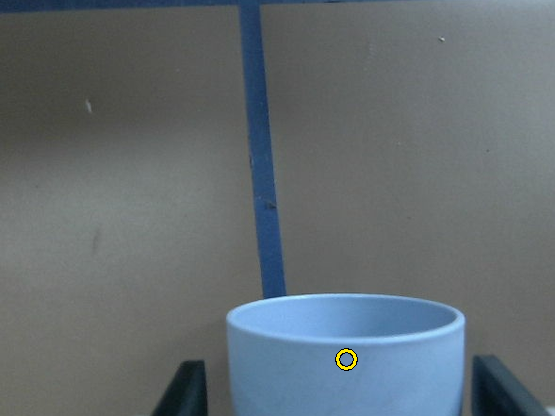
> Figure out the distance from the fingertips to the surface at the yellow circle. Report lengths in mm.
approx. 26mm
